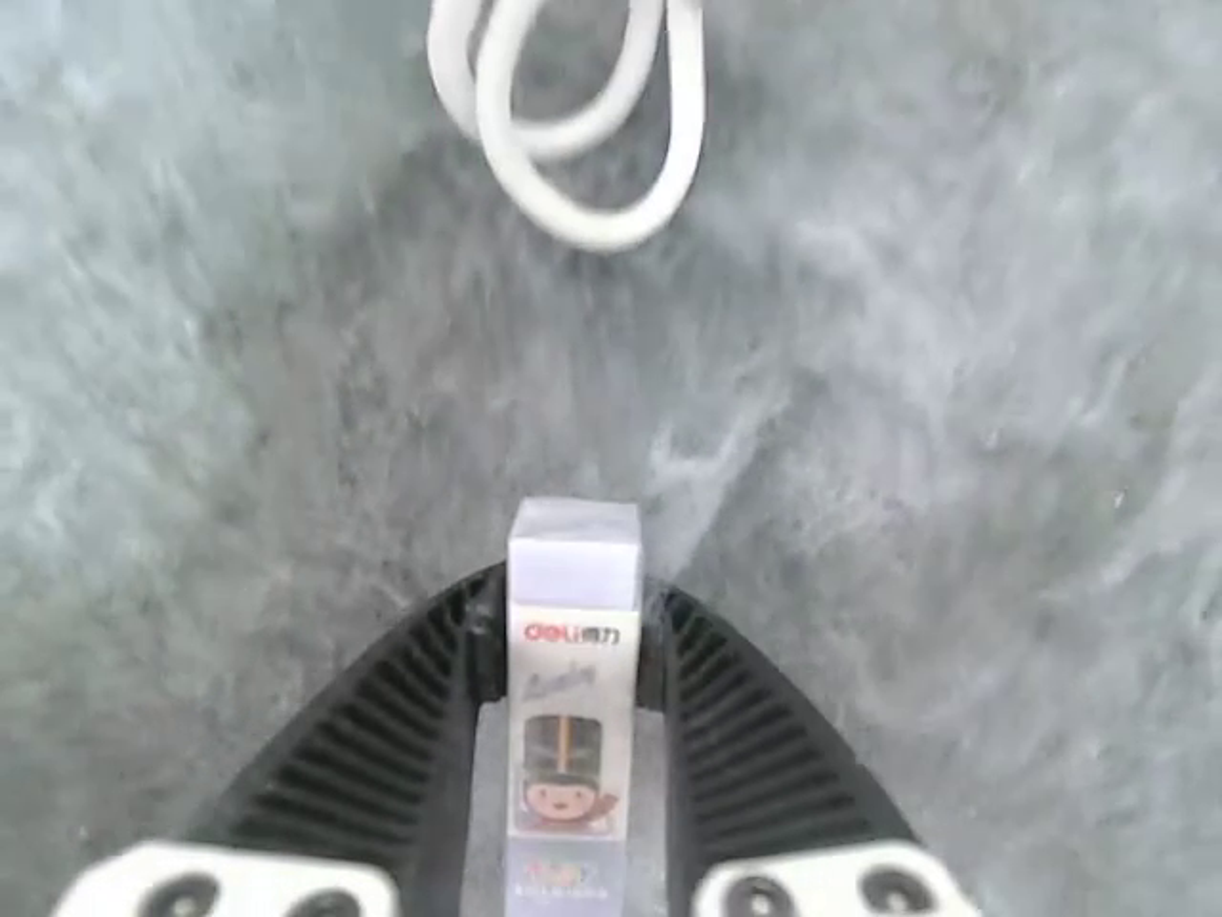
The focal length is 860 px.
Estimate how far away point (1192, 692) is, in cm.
18.0
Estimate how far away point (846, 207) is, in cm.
17.4
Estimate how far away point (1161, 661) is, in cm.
17.9
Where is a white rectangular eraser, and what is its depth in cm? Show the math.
Pixel: (569, 696)
Opposite edges: (509, 706), (635, 707)
Span in pixels = √((635 − 509)² + (707 − 706)²) = 126 px
Physical span ≈ 1.8 cm
Distance from the camera = focal length × physical span / span in pixels = 860 × 1.8 / 126 = 12.3 cm
